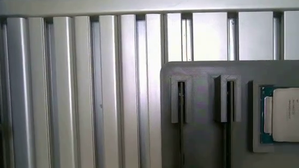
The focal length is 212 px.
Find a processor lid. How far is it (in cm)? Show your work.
Location: (296, 114)
Endpoints: (296, 88), (296, 142)
Apparent size = 142 - 88 = 54 px
Real size ~ 4.2 cm
Depth = focal length * real size / apparent size = 212 * 4.2 / 54 = 16.5 cm
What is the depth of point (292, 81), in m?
0.17
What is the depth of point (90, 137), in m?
0.19
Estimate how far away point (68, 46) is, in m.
0.19
